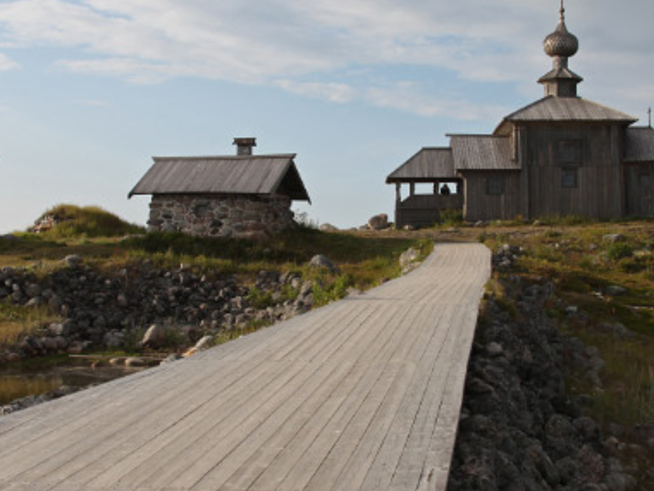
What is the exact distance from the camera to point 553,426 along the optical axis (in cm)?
1066

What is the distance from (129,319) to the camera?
22887mm

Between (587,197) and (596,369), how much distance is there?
22.4 m

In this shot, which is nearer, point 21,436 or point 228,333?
point 21,436

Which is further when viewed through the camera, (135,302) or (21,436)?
(135,302)

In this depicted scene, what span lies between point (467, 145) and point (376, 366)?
1194 inches

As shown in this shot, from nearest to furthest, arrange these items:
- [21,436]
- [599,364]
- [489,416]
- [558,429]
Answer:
1. [21,436]
2. [489,416]
3. [558,429]
4. [599,364]

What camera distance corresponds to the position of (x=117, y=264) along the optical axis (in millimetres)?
24953

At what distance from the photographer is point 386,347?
1036cm

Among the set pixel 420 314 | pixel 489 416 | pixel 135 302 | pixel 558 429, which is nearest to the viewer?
pixel 489 416

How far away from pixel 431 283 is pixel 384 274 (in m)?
4.37

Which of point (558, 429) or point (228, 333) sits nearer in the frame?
point (558, 429)

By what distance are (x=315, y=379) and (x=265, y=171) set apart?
20.7 meters

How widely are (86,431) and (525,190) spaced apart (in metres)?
32.3

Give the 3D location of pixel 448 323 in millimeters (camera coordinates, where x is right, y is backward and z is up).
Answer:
(1619, -12141, -1027)

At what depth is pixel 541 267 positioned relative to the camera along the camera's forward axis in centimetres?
2359

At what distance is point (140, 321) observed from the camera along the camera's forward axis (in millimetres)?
22932

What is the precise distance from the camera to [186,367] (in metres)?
9.44

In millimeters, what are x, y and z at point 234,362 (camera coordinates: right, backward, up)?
(-961, -9605, -1224)

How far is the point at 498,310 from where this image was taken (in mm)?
13989

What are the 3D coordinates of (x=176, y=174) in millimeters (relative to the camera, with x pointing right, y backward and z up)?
(-4834, -29334, 2277)

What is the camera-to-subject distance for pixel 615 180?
122ft

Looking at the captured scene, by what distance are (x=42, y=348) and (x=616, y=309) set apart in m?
13.2
